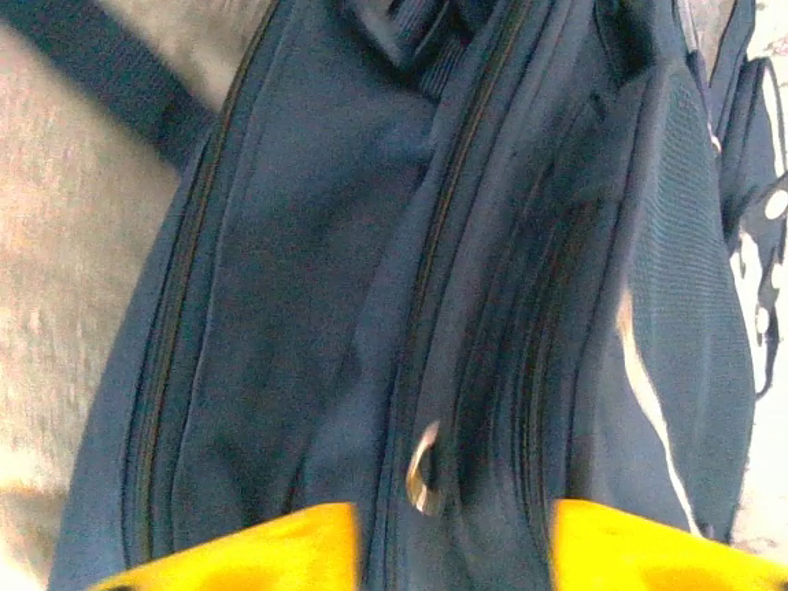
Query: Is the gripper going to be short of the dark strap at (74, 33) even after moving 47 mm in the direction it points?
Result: Yes.
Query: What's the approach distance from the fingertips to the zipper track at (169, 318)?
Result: Approximately 3.7 cm.
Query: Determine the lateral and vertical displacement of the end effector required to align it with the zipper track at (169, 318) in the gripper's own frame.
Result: It's 6.2 cm left and 2.4 cm up.
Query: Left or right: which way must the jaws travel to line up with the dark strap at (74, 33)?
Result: Left, that's it.
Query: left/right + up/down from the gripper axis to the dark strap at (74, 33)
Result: It's 10.3 cm left and 8.2 cm up.
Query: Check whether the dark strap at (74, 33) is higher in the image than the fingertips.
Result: Yes.
